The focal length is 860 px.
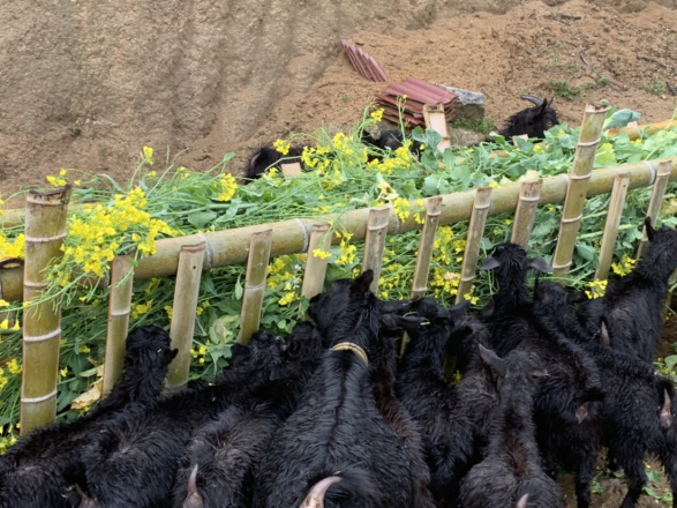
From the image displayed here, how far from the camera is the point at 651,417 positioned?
3.99 meters

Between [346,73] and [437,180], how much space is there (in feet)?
17.5

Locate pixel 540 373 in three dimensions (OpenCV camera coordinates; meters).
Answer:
(0.92, 0.54, 3.91)

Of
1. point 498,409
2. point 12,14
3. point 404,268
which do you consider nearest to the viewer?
point 498,409

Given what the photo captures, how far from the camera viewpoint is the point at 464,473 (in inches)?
151

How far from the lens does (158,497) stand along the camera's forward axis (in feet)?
11.4

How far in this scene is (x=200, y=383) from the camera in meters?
3.92

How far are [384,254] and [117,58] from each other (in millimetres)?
4770

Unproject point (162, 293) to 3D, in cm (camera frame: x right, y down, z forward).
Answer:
(-84, 19, 415)

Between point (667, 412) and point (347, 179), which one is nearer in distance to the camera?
point (667, 412)

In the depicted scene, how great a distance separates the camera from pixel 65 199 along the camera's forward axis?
3311mm

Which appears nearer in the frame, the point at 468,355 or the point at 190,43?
the point at 468,355

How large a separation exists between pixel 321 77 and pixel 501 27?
106 inches

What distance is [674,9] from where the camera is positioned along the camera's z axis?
41.1ft

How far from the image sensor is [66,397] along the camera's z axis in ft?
12.9

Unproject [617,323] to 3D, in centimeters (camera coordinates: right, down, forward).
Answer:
(156, 39, 477)

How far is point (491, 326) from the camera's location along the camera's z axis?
15.2ft

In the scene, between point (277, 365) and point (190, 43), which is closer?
point (277, 365)

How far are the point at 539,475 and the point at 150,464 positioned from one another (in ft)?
5.10

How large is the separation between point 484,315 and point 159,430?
1.89m

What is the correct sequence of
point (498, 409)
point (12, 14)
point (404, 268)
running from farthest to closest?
point (12, 14) > point (404, 268) > point (498, 409)

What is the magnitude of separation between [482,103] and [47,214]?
658cm

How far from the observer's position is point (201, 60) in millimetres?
8887
